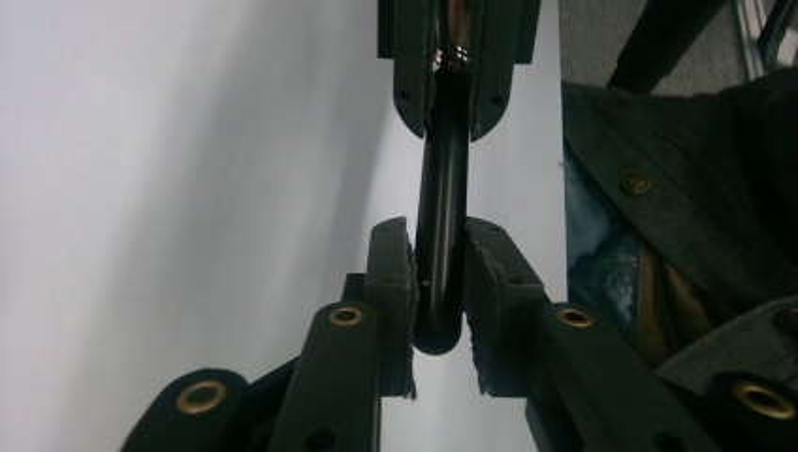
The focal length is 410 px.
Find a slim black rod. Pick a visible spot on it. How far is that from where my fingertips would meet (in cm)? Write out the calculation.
Where the fingertips would meet: at (434, 253), depth: about 11.4 cm
Slim black rod: at (445, 176), depth: about 9.2 cm
Ahead = object depth - fingertip depth = 9.2 - 11.4 = -2.2 cm
Right of the fingertips: about 0.1 cm
Down from the fingertips: about -1.9 cm
Distance = sqrt(ahead^2 + right^2 + down^2) = sqrt((-2.2)^2 + 0.1^2 + (-1.9)^2) = 2.9 cm
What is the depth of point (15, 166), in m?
0.179
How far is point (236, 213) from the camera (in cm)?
18.0
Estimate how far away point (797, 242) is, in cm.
22.2
